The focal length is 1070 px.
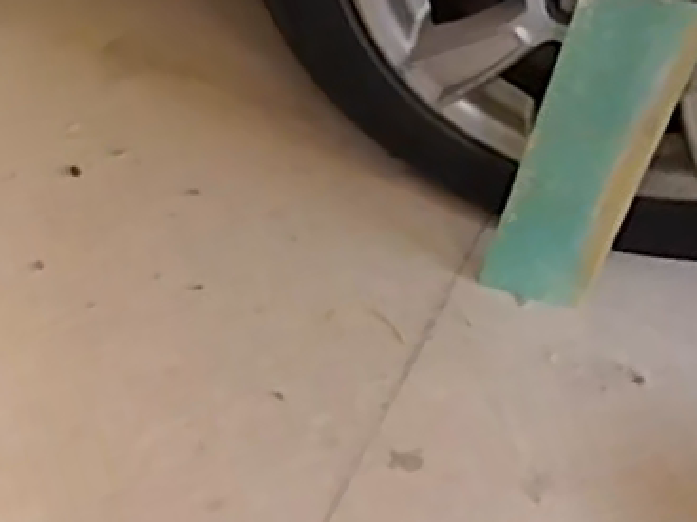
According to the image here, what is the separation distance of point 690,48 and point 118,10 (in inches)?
24.26

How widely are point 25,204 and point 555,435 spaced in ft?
1.859

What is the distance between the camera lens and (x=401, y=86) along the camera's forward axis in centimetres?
99.8

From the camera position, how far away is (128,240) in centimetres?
104.9

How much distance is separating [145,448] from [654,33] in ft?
1.797

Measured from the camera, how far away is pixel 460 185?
1.077m

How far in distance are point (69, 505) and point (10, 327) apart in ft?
0.613

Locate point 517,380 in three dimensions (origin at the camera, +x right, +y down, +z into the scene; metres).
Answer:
(0.155, 0.113, 1.022)

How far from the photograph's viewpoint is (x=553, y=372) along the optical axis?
3.378 ft

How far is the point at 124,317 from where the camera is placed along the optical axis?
1.005m

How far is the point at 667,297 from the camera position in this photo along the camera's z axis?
3.524 ft

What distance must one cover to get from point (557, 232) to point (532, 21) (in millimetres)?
207

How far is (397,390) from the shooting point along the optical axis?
100.4 cm

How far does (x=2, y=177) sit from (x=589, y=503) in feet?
2.154

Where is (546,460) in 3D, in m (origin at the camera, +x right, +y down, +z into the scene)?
(0.177, 0.183, 0.993)

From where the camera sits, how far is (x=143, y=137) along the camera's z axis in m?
1.111

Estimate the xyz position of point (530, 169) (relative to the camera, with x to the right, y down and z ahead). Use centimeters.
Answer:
(15.9, -8.0, 97.5)

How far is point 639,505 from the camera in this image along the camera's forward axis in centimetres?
98.7
